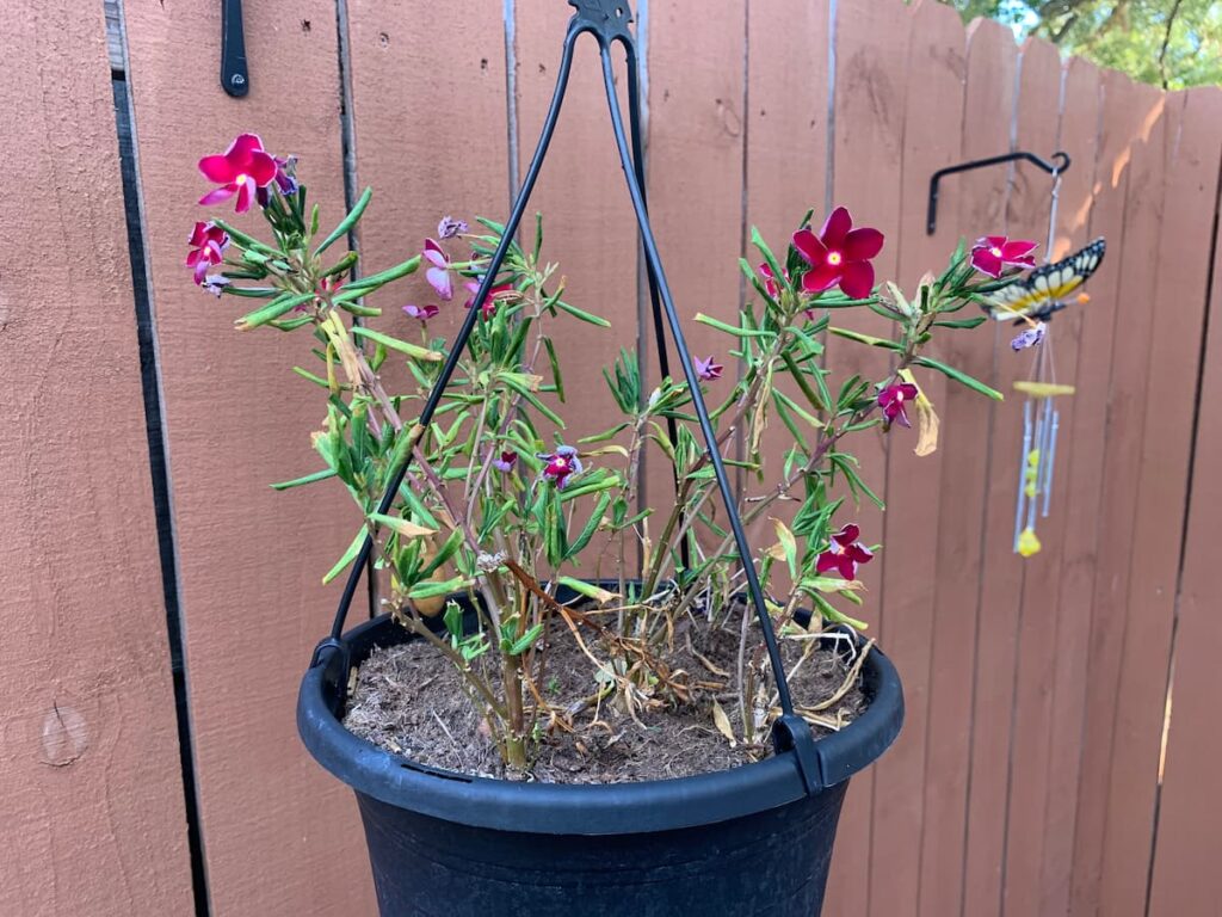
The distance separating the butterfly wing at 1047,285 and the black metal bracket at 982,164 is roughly 12.1 cm.
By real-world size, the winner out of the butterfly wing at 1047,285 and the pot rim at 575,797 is the pot rim.
